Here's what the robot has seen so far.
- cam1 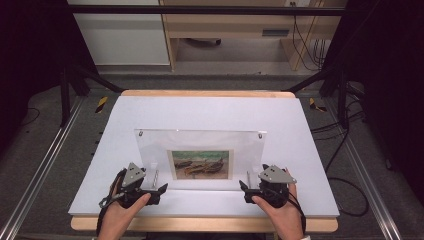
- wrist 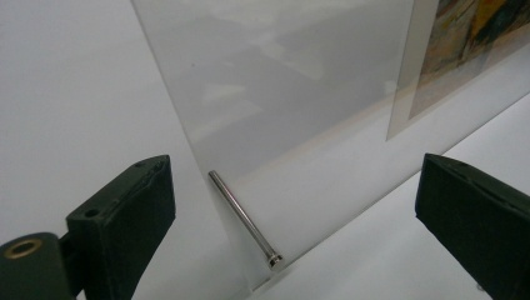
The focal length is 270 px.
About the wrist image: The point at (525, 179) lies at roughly 162 mm from the camera.
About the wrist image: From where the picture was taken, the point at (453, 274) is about 131 mm away.
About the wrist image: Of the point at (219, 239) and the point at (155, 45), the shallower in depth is the point at (219, 239).
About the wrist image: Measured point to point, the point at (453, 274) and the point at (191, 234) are 132 mm apart.
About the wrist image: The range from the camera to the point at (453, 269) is 132 mm.
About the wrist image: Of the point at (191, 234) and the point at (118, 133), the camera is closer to the point at (191, 234).
